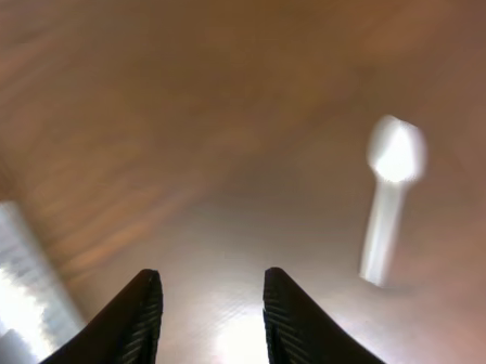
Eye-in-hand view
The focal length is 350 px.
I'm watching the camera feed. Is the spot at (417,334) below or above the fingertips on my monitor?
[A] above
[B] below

B

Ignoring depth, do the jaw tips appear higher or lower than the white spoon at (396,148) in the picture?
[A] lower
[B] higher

A

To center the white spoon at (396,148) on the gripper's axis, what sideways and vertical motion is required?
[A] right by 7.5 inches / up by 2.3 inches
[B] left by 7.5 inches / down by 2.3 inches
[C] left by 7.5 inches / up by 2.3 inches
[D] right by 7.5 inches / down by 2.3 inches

D

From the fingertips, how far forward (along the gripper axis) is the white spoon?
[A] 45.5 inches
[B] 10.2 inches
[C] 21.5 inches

B

